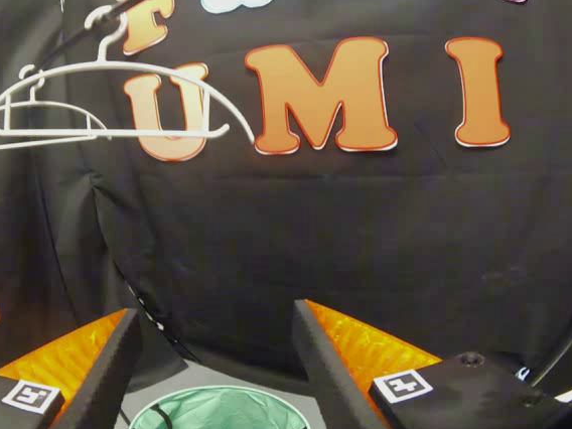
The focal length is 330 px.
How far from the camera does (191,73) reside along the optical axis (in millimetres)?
795

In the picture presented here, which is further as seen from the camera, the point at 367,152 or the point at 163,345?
the point at 163,345

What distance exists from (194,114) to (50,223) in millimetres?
644

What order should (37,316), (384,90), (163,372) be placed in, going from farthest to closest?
(163,372) > (37,316) > (384,90)

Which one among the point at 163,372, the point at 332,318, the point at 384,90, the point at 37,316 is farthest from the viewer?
the point at 163,372

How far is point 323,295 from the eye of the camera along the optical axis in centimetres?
89.5

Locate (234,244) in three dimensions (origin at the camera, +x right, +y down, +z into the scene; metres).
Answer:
(-0.148, 0.100, 0.924)

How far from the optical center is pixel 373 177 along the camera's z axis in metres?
0.778

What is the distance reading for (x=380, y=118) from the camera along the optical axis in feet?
2.381

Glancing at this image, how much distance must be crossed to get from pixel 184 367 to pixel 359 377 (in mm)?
1291

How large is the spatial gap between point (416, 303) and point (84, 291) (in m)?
1.089

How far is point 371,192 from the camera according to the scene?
790 mm

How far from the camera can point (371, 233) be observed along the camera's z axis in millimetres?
817

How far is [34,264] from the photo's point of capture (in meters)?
0.791

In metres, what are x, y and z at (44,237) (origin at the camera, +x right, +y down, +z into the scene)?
(-0.771, 0.113, 0.827)

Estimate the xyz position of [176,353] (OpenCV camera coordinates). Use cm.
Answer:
(-39.6, 65.3, 112.7)

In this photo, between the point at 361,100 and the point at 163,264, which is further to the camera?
the point at 163,264

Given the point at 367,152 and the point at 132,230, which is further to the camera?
the point at 132,230

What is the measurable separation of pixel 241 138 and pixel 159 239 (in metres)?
0.490

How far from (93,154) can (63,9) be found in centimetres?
77.1

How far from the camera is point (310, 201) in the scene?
832 millimetres

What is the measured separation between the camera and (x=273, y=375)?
1.053 metres

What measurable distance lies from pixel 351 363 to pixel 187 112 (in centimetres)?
87.7
